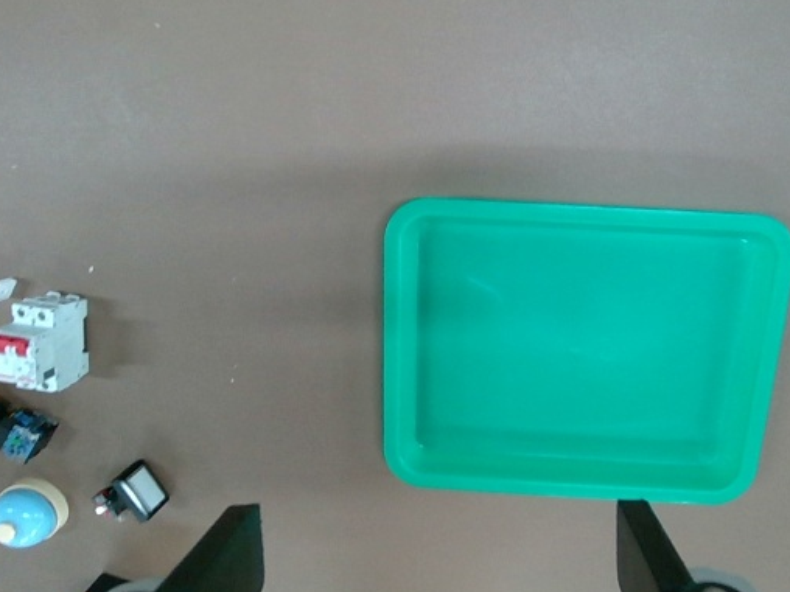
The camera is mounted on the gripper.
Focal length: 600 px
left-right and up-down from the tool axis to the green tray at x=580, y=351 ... right by 10.4 centimetres and down by 3.6 centimetres
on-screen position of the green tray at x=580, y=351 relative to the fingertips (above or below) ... above
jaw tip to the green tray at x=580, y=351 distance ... 38.5 centimetres
